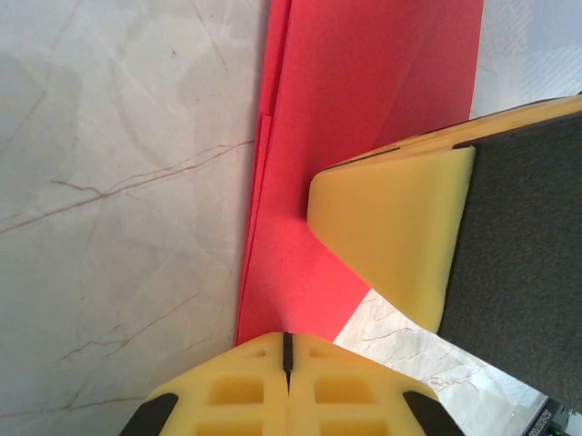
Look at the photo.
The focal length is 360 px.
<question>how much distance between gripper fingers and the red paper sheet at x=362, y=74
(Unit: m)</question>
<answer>0.077 m</answer>
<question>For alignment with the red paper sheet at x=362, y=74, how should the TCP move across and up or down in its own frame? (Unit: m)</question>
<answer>right by 0.020 m, then up by 0.065 m</answer>
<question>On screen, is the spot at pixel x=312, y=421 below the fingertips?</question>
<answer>yes</answer>
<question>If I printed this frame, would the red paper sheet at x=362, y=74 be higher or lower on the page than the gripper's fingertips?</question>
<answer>higher</answer>
